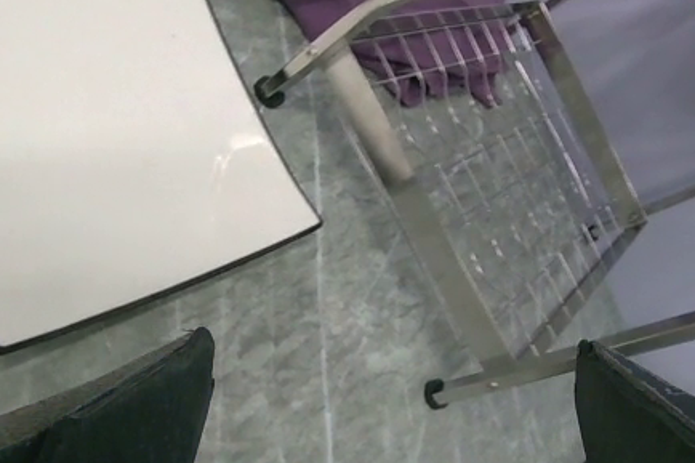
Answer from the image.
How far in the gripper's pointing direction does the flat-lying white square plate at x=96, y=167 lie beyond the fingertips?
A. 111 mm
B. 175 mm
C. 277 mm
B
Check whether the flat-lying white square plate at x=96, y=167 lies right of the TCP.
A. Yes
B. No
B
